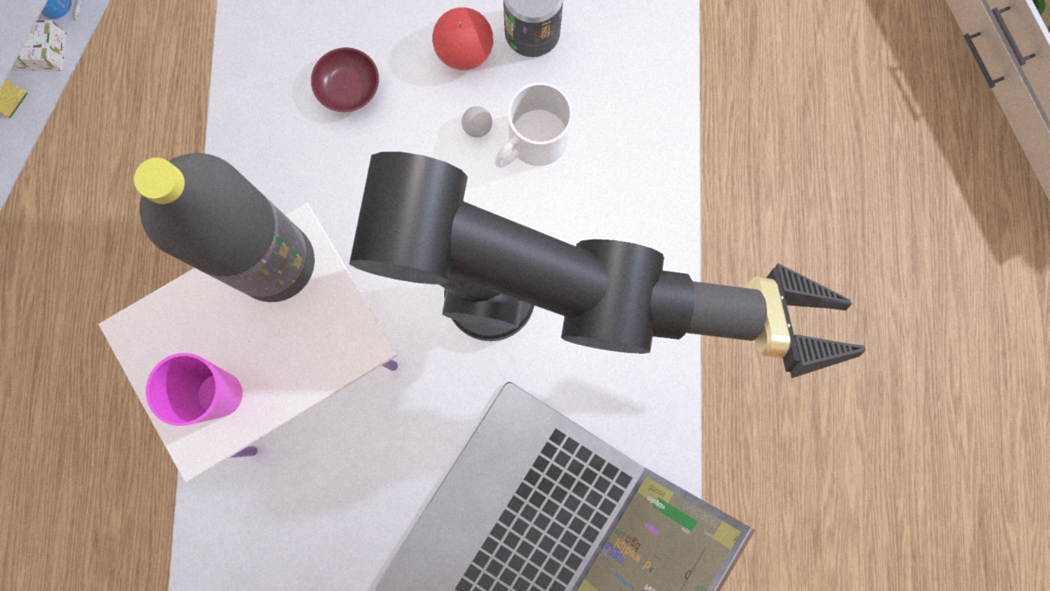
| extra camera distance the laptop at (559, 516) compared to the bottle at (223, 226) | 15.0 inches. |
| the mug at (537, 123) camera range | 46.2 inches. |
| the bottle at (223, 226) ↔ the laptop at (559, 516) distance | 22.5 inches. |
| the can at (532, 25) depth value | 43.1 inches. |
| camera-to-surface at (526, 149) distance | 43.8 inches. |
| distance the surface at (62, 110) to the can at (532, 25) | 60.0 inches. |
